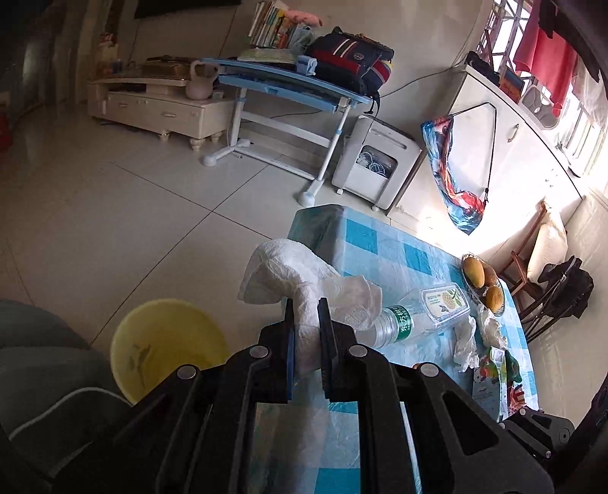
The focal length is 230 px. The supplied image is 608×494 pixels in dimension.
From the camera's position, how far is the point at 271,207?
1044 millimetres

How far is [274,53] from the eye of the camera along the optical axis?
2.711 ft

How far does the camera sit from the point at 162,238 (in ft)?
2.438

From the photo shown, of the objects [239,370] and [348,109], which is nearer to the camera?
[239,370]

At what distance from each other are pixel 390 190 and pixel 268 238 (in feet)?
2.357

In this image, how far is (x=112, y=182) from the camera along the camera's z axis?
844 mm

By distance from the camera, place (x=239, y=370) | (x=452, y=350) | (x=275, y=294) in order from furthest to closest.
(x=452, y=350)
(x=275, y=294)
(x=239, y=370)

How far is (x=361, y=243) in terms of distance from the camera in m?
0.340

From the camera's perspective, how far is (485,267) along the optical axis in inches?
14.91

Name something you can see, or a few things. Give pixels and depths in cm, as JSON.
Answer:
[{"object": "crumpled white tissue", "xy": [300, 281], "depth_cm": 12.2}]

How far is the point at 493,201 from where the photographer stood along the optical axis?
962mm

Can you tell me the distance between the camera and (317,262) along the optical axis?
13.8cm

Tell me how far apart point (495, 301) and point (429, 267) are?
0.552 feet

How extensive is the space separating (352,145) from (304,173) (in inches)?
13.15

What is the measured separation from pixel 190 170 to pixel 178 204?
286 mm

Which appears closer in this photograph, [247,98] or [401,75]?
[401,75]

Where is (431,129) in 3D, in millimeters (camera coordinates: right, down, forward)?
(597, -545, 863)

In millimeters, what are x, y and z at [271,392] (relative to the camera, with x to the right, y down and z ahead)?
(-10, 45, 62)
